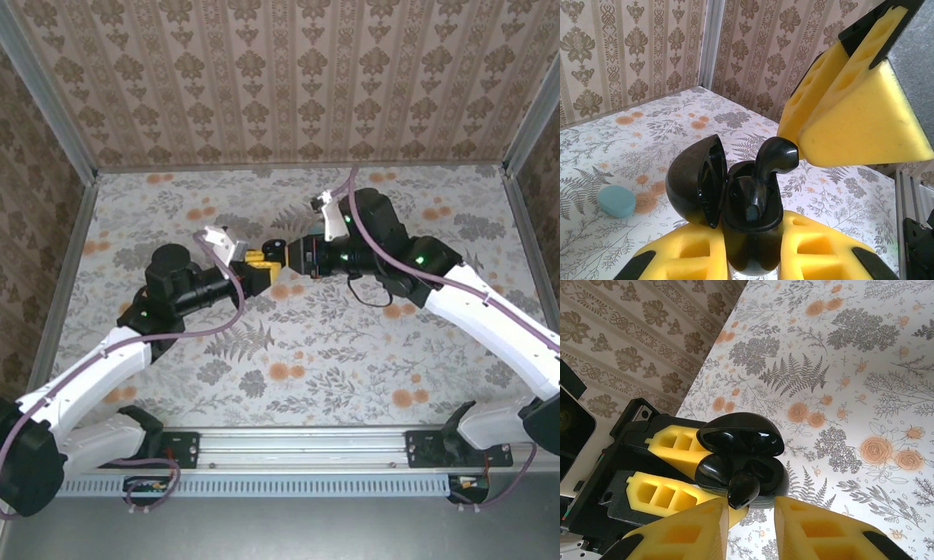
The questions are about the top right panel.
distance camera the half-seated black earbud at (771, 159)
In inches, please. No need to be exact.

Estimated at 3in.

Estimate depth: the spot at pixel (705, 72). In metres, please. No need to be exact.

The depth is 0.86m.

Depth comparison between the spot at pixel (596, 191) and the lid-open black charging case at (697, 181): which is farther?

That's the spot at pixel (596, 191).

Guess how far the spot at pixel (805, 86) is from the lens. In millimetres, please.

About 123mm from the camera.

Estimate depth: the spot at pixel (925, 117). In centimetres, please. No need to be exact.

Roughly 7cm from the viewpoint.

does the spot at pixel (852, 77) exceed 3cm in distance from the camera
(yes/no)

yes

